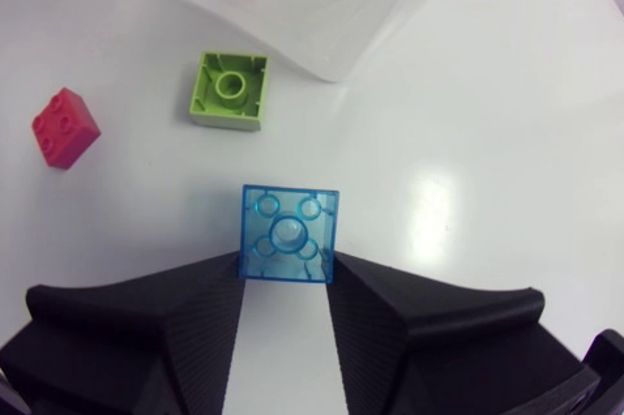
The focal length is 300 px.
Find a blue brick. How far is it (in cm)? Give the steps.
Pixel: (290, 232)
Opposite edges: (240, 231), (334, 236)
Apparent span = √((334 − 240)² + (236 − 231)²) = 94 px
Physical span ≈ 3.1 cm
Depth = focal length × physical span ÷ apparent span = 300 × 3.1 ÷ 94 = 9.9 cm
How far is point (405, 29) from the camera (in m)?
0.157
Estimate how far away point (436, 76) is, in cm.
15.4
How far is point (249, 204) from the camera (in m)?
0.096
